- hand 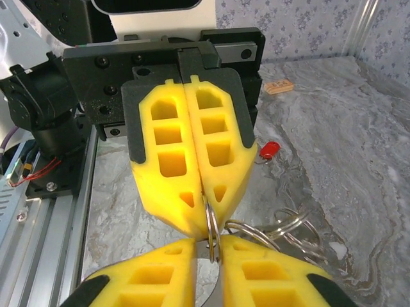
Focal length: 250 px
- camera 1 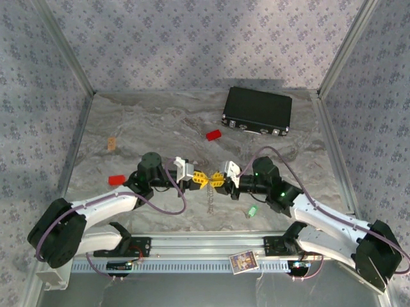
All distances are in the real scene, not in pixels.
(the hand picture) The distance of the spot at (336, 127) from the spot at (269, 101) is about 6 inches.
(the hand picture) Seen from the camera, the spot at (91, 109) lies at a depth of 5 inches.
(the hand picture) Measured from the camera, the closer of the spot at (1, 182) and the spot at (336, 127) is the spot at (1, 182).
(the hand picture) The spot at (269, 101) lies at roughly 21 inches from the camera.
